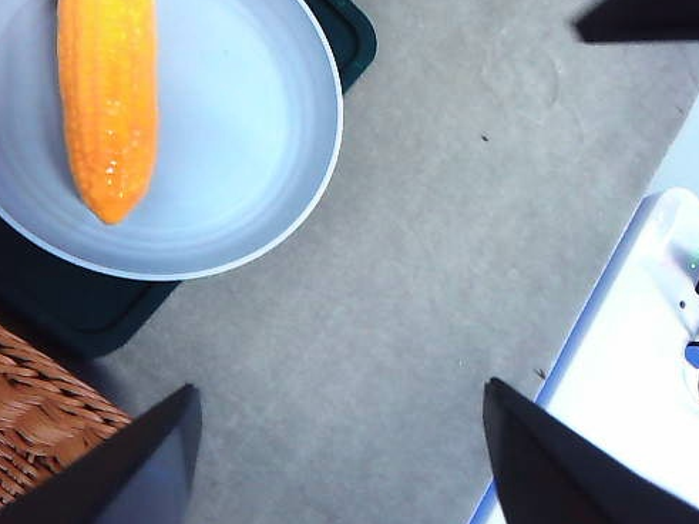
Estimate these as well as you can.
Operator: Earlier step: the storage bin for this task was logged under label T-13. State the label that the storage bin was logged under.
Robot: Label T-13
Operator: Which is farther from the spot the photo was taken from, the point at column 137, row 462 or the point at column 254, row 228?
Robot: Farther: the point at column 254, row 228
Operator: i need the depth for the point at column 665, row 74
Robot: Depth: 51.1 cm.
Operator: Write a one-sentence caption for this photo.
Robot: An orange corn-shaped item lies in a pale blue dish.
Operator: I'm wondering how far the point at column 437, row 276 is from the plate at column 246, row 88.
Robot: I get 16.5 cm.
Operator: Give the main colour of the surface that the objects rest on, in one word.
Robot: Grey
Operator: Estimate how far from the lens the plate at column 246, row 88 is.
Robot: 38.0 cm from the camera.
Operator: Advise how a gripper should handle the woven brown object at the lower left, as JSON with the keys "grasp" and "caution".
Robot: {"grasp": "pinch the rim or edge gently", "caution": "avoid crushing or snagging the woven strands"}
